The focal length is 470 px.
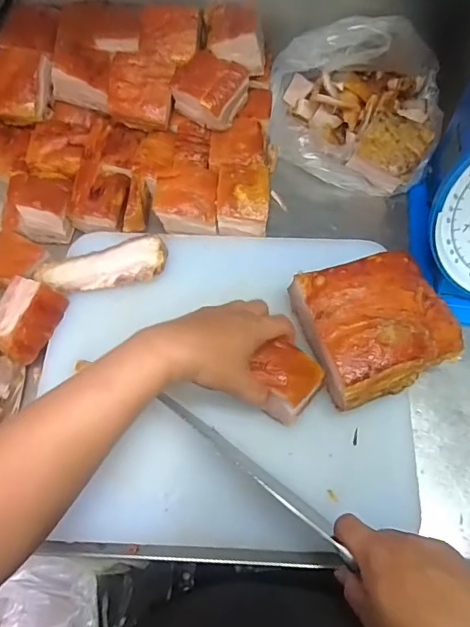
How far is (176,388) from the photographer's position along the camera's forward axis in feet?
1.634

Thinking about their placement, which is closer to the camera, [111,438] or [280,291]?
[111,438]

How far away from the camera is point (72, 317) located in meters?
0.541

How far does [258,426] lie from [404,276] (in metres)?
0.218

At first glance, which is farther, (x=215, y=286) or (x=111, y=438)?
(x=215, y=286)

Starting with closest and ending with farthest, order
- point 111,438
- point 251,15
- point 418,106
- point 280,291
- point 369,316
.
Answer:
point 111,438, point 369,316, point 280,291, point 251,15, point 418,106

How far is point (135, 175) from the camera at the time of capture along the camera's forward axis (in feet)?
1.959

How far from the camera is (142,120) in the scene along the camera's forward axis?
60.0 cm

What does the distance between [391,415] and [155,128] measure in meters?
0.450

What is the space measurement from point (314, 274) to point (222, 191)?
17.4 cm

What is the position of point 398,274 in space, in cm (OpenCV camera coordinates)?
(17.0, -4.1, 49.0)

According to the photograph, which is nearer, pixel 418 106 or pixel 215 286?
pixel 215 286

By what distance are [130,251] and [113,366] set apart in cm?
22.3

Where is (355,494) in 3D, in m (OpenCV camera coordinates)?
(0.118, 0.178, 0.463)

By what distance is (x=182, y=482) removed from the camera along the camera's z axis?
46.4 cm

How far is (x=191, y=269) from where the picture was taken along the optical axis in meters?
0.560

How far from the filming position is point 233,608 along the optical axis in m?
0.330

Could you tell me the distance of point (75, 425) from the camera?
0.333 metres

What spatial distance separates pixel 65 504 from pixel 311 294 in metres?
0.288

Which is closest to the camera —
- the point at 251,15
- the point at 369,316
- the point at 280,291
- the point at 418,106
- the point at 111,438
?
the point at 111,438

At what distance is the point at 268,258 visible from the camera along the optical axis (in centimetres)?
57.8

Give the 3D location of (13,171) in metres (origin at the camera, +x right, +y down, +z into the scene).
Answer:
(-0.279, -0.179, 0.601)

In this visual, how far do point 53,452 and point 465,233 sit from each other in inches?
17.85
